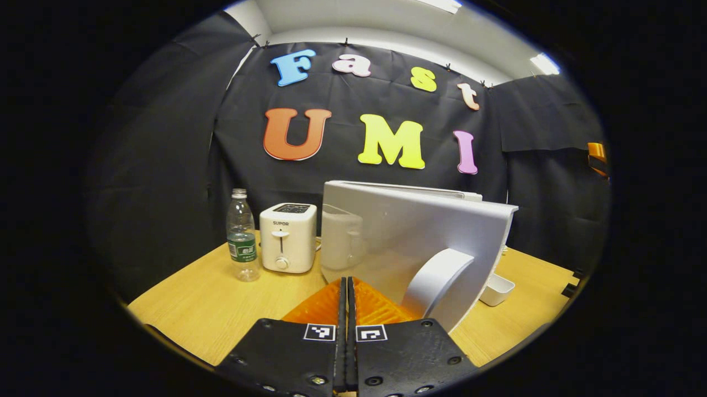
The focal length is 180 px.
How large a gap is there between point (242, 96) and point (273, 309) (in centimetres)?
96.4

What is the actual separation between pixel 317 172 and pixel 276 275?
524mm

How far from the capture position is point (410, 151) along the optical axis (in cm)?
82.5

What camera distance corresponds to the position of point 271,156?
0.693 m

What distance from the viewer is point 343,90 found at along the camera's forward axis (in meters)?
0.748

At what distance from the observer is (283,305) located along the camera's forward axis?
241mm

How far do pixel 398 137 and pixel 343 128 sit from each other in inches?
10.78

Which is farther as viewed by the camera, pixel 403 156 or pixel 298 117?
pixel 403 156

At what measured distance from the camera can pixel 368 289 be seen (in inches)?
4.66

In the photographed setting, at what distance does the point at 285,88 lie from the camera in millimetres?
680

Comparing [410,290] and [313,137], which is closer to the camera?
[410,290]

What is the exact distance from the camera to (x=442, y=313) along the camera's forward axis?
9.9 centimetres

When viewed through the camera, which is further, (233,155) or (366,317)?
(233,155)

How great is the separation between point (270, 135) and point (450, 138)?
0.926m

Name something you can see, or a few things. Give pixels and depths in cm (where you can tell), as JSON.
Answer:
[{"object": "wooden table", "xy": [209, 304]}, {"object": "white toaster", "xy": [287, 236], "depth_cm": 34.7}, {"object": "open microwave door", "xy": [412, 242]}, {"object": "water bottle", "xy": [242, 234]}]

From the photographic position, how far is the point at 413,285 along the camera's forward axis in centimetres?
10.0

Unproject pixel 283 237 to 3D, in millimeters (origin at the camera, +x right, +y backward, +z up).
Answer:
(-148, -345, -93)

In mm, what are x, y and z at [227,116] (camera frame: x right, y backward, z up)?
(-581, -581, 433)
